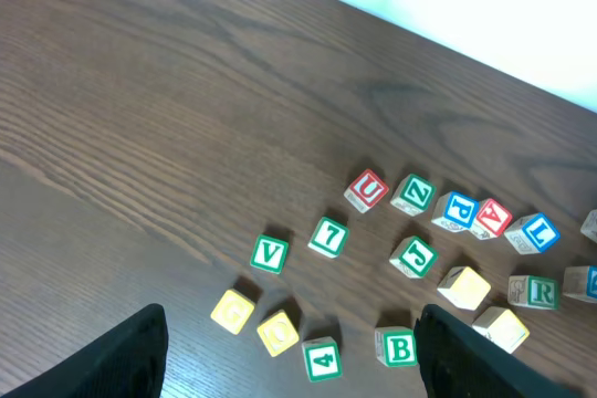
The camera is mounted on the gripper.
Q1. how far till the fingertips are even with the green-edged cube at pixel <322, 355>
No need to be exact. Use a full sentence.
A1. Along where the gripper points, the separation between its tips and the green-edged cube at pixel <322, 355> is 6 inches.

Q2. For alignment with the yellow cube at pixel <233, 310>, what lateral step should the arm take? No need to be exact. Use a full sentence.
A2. Centering the tool tip on the yellow cube at pixel <233, 310> calls for a sideways translation of 2 inches left.

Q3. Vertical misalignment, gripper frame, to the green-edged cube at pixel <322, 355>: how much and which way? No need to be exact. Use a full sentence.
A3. In the wrist camera image, the vertical offset of the green-edged cube at pixel <322, 355> from the gripper's pointing line is 8 inches down.

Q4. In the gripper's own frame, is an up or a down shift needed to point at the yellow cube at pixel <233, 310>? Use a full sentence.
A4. To aim directly at the yellow cube at pixel <233, 310>, the end effector must shift, in its own frame, down.

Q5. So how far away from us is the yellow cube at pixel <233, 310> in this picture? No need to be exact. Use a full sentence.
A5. The yellow cube at pixel <233, 310> has a depth from the camera of 13 inches.

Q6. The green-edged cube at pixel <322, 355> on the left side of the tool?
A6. nope

